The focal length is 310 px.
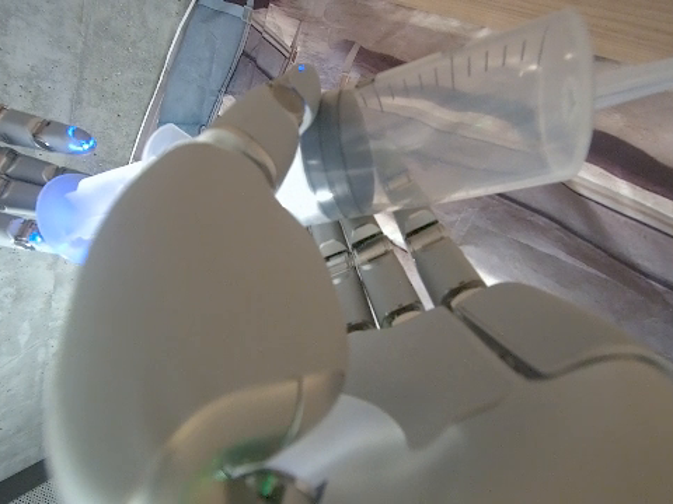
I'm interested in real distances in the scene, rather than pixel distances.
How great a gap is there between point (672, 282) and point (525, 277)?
0.163m

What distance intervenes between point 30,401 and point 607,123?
1504mm

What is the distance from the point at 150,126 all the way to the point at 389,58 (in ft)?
2.063

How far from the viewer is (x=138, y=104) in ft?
2.603

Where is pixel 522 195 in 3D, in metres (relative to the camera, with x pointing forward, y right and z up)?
(0.432, 0.249, 0.070)

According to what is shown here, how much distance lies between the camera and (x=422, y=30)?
1.654 feet

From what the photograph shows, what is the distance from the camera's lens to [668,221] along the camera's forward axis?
0.392 m

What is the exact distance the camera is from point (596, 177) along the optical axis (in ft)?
1.346

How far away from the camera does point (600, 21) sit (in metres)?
0.348

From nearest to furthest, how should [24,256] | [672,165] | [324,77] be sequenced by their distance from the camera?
[672,165] < [324,77] < [24,256]

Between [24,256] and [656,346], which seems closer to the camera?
[656,346]

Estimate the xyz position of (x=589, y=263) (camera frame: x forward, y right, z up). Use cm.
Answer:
(41.0, 32.2, -1.4)

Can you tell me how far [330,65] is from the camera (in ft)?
1.941

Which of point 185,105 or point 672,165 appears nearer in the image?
point 672,165

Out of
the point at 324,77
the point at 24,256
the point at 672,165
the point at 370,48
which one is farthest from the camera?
the point at 24,256

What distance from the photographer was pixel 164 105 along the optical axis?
0.774m

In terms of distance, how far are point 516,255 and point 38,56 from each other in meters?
0.944

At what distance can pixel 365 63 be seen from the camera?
531 mm

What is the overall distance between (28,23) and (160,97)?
242mm

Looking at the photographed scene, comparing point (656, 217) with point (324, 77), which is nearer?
point (656, 217)

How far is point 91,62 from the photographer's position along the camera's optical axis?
2.280 ft

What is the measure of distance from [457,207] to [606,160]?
178 mm

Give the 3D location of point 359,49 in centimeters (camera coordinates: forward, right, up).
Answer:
(54.1, 3.8, 31.6)
